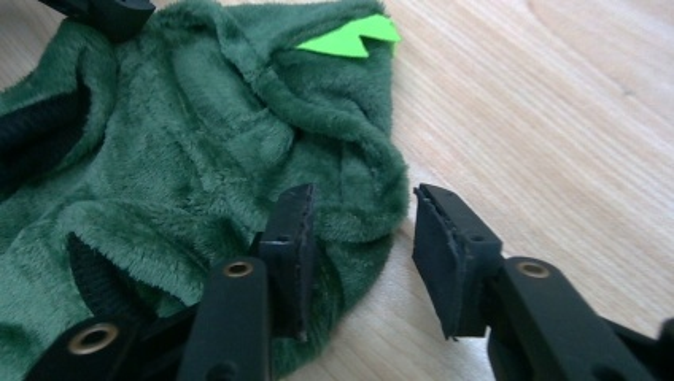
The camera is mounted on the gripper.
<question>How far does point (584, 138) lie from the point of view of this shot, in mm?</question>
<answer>Its depth is about 131mm.</answer>
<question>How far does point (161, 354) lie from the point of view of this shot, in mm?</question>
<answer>Its depth is about 61mm.</answer>
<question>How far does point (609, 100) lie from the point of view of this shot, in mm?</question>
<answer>Its depth is about 136mm.</answer>
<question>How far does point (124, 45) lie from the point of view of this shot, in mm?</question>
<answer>Its depth is about 142mm.</answer>
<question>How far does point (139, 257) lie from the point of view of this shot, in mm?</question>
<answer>Its depth is about 81mm.</answer>
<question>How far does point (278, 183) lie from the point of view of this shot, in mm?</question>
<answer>Its depth is about 112mm.</answer>
